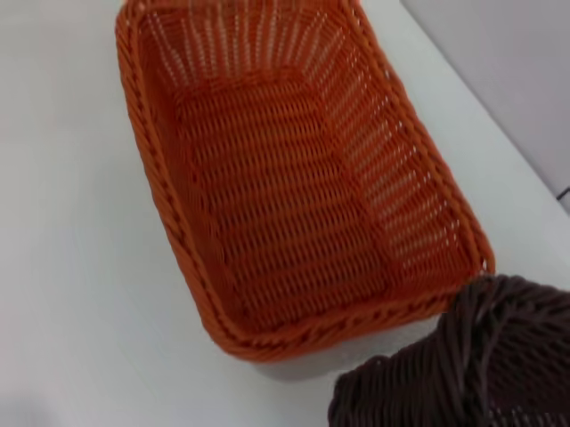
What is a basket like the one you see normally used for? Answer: It is normally used for holding or carrying things.
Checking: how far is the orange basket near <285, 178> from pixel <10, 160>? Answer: approx. 21.8 cm
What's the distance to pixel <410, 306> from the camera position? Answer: approx. 33.6 cm
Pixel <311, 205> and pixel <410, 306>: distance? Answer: approx. 14.0 cm
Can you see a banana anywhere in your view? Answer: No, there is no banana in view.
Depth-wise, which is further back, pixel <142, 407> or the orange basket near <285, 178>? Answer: the orange basket near <285, 178>
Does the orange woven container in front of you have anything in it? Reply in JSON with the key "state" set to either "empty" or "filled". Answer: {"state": "empty"}
